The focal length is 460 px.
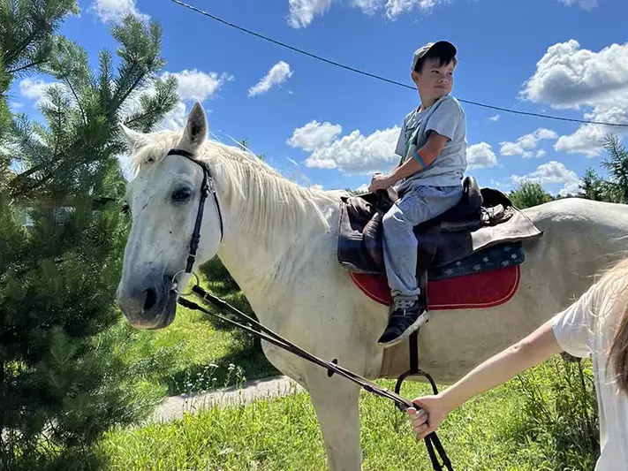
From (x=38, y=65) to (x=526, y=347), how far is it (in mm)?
3230

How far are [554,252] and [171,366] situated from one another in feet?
8.76

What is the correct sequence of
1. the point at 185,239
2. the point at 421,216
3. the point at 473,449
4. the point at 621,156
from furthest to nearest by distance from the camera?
the point at 621,156 > the point at 473,449 > the point at 421,216 > the point at 185,239

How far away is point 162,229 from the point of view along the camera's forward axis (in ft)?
6.32

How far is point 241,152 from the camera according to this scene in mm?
2484

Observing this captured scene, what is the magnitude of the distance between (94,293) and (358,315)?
5.76 ft

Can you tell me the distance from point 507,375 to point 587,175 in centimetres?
1660

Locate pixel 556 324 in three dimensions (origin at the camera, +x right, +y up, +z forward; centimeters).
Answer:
(65, -24, 121)

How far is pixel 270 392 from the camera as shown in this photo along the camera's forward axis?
6194mm

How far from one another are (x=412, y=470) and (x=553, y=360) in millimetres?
2001

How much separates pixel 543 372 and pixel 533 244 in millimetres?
2811

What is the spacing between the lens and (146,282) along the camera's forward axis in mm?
1833

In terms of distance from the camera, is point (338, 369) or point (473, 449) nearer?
point (338, 369)

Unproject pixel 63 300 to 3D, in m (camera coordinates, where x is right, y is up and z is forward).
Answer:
(-1.53, -0.40, 2.85)

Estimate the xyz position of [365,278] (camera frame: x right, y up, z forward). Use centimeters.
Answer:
(26, -22, 230)

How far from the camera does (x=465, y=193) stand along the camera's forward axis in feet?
8.32

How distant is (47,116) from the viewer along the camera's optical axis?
115 inches

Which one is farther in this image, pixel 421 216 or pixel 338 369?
pixel 421 216

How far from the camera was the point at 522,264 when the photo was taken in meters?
2.35

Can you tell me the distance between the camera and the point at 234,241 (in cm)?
236

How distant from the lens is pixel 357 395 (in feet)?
7.40

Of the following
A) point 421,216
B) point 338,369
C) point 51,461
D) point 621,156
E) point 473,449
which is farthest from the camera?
point 621,156

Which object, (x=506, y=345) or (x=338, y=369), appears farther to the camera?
(x=506, y=345)
